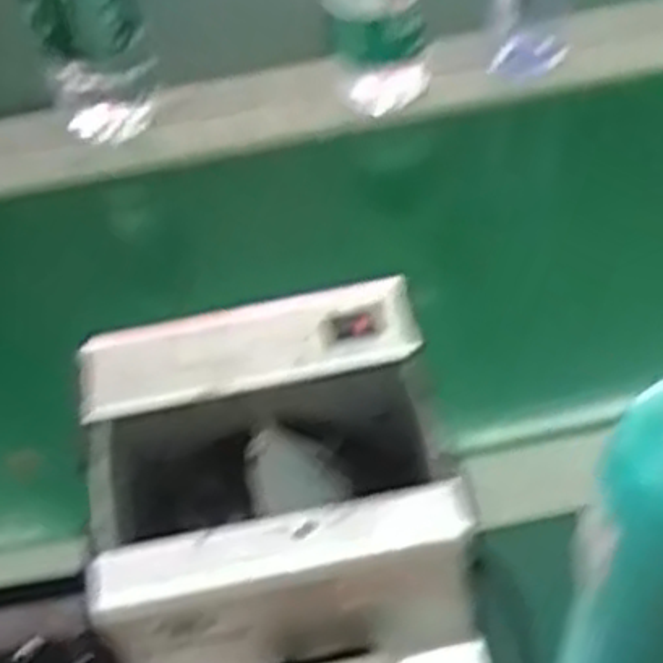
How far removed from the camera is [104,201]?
0.84 m

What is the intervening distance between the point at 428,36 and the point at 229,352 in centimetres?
41.3

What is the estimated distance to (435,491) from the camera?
36.4 centimetres

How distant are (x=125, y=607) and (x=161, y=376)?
9.7 cm

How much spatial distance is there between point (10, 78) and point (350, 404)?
81.9cm

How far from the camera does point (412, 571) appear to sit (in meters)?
0.36

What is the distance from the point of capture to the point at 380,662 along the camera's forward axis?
37.4 centimetres

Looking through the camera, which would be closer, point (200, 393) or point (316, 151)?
point (200, 393)

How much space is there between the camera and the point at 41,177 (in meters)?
0.81

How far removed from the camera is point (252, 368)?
41.8 cm

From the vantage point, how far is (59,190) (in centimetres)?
82.2

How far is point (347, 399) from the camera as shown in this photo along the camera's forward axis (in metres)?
0.42

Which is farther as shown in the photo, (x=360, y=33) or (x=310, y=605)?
(x=360, y=33)

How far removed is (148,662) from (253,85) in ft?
1.79

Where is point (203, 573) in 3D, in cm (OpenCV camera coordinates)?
(-4.1, 7.8, 35.7)

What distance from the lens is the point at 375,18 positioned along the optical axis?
2.379ft

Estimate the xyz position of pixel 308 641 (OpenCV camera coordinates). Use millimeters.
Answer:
(-8, 110, 390)

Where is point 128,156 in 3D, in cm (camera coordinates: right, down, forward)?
(-14.4, -12.3, 83.2)

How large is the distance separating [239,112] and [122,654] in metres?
0.54

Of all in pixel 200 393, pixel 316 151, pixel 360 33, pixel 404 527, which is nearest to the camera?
pixel 404 527

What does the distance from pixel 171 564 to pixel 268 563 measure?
3.2 cm

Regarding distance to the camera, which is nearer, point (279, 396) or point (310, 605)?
point (310, 605)

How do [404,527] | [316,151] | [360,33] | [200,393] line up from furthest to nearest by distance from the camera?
[316,151], [360,33], [200,393], [404,527]
